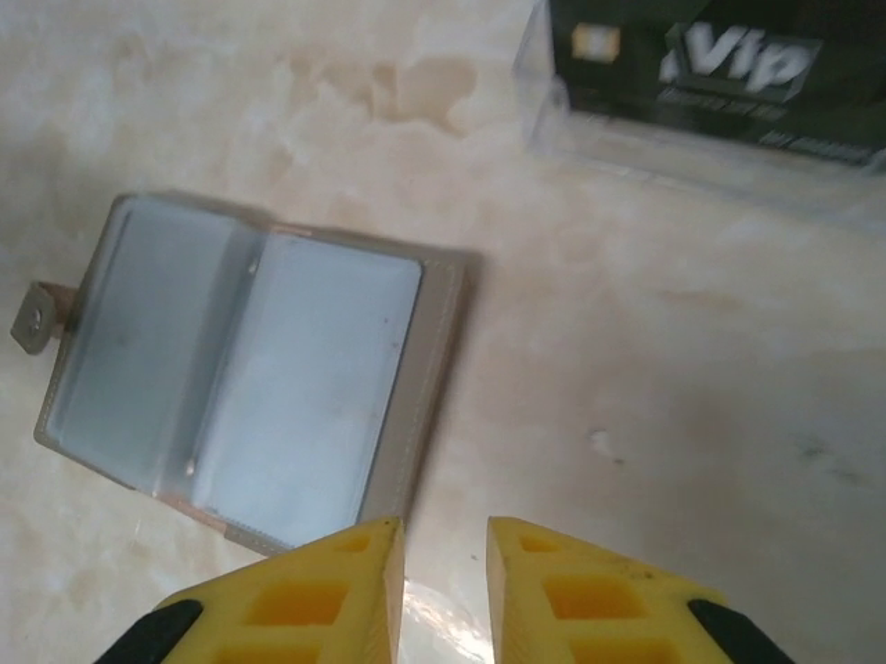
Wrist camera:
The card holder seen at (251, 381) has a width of 0.109 m.
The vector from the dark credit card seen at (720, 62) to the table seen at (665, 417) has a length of 0.086 m.
